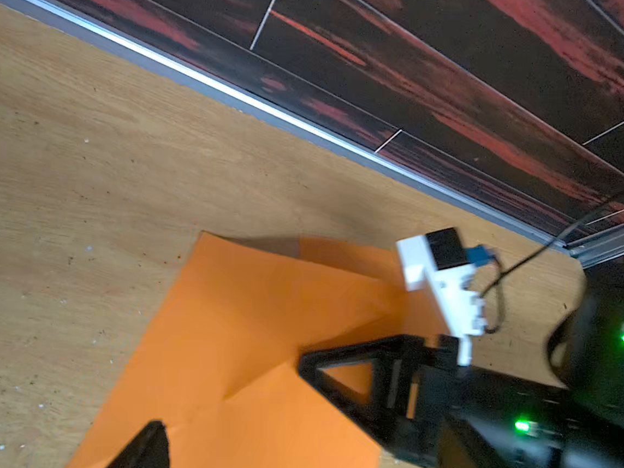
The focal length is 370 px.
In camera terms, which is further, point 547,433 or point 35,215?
point 35,215

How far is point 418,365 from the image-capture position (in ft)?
0.70

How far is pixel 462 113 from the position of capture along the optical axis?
1.595 feet

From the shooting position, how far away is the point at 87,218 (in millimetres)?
293

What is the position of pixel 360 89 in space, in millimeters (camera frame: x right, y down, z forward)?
(60, -168, 458)

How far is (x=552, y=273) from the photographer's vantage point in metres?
0.65

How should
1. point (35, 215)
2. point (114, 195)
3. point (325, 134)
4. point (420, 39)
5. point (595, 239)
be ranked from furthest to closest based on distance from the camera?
point (595, 239) → point (325, 134) → point (420, 39) → point (114, 195) → point (35, 215)

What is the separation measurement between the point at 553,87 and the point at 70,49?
533 mm

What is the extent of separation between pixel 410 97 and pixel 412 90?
1.0 cm

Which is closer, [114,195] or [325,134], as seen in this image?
[114,195]

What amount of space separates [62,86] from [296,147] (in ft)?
0.81

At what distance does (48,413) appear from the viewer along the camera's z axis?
0.764 feet

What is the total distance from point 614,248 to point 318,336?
0.70 meters

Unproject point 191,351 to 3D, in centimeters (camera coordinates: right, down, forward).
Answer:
(-9.3, 8.5, 28.1)

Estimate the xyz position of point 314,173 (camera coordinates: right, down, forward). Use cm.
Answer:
(0.3, -6.9, 44.9)

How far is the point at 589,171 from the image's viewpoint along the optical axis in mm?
577

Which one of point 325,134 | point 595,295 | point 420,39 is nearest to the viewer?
point 595,295

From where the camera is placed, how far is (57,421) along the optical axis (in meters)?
0.23

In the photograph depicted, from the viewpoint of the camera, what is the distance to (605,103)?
0.46m

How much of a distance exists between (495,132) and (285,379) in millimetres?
434

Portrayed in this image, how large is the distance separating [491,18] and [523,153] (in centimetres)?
23.2

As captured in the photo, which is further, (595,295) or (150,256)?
(150,256)

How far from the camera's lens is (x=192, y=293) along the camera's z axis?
1.001 ft
